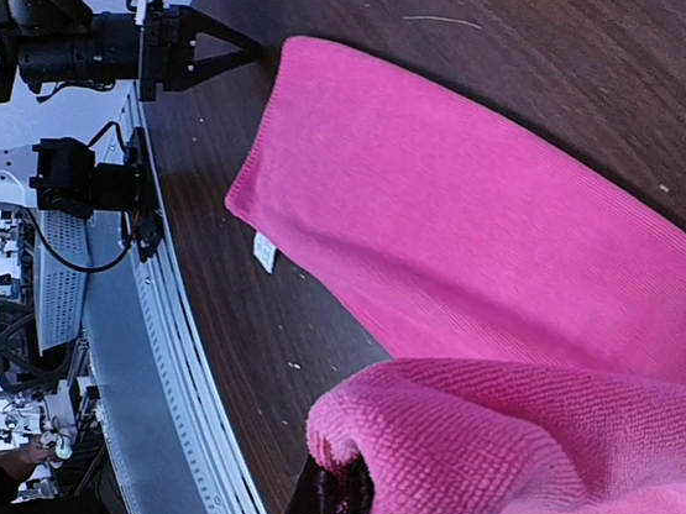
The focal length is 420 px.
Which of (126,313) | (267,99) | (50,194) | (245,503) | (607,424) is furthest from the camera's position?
(126,313)

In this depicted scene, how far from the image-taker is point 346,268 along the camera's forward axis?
25.3 cm

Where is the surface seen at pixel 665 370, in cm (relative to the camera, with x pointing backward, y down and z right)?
(-13.6, 4.9, 13.5)

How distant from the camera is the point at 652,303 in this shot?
0.141 metres

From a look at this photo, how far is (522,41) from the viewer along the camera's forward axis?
0.585ft

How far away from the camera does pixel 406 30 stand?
22.7cm

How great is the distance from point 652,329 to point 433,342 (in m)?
0.110

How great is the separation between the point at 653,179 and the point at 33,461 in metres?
1.036

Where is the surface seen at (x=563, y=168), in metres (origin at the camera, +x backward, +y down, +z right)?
(-0.168, -0.039, 0.099)

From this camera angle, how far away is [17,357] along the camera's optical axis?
5.333 ft

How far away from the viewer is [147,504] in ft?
1.842

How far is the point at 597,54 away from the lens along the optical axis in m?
0.153

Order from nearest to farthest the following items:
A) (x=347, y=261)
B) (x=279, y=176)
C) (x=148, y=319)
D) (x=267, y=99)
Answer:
(x=347, y=261) < (x=279, y=176) < (x=267, y=99) < (x=148, y=319)

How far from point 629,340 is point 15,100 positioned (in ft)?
2.509

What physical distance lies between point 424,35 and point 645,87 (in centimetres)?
12.9

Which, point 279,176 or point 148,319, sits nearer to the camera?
point 279,176

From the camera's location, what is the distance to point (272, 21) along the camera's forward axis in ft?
1.056

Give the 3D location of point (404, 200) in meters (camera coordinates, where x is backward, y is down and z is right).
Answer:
(-0.230, -0.031, 0.034)

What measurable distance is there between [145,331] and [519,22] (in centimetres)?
52.7

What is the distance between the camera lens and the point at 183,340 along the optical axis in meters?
0.425

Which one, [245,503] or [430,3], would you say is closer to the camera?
[430,3]

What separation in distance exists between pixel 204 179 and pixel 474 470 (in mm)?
382

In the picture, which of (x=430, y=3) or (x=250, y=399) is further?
(x=250, y=399)
